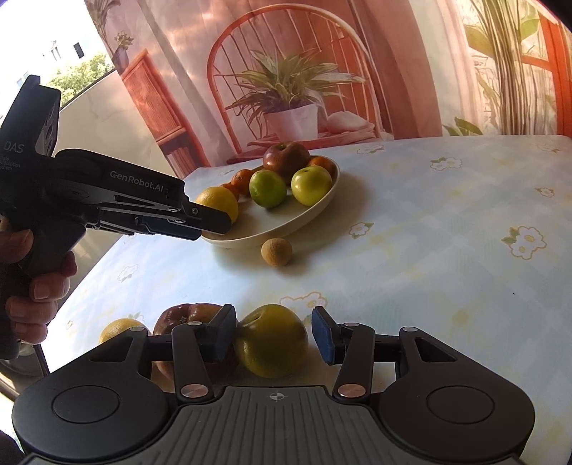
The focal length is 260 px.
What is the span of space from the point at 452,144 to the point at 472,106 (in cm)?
18.3

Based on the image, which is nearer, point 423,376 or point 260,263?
point 423,376

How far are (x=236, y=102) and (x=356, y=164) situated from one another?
39.9 cm

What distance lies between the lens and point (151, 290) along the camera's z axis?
0.316m

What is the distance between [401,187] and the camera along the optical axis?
27.4 centimetres

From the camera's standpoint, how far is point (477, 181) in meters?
0.226

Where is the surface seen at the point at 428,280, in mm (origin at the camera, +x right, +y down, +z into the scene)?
(115, 23, 173)

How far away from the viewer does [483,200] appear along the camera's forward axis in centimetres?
20.2

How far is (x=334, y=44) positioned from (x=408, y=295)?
485mm

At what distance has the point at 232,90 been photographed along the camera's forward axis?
0.568m

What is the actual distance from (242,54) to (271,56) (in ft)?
0.234

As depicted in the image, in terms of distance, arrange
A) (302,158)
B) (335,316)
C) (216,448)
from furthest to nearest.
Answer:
(302,158) → (335,316) → (216,448)

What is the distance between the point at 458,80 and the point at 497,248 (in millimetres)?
402

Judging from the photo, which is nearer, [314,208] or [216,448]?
[216,448]

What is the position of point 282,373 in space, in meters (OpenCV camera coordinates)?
(0.005, 0.064, 0.128)

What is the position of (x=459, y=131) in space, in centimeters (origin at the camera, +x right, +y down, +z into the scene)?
(38.0, -24.2, 40.8)

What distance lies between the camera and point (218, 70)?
53.5cm

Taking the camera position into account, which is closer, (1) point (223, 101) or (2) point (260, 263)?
(2) point (260, 263)

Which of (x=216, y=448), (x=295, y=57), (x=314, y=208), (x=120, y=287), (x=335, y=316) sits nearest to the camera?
(x=216, y=448)

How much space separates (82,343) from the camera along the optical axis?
285 mm

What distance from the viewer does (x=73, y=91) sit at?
135.81 inches

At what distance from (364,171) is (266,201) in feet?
0.458

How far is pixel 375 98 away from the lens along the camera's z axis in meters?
0.444
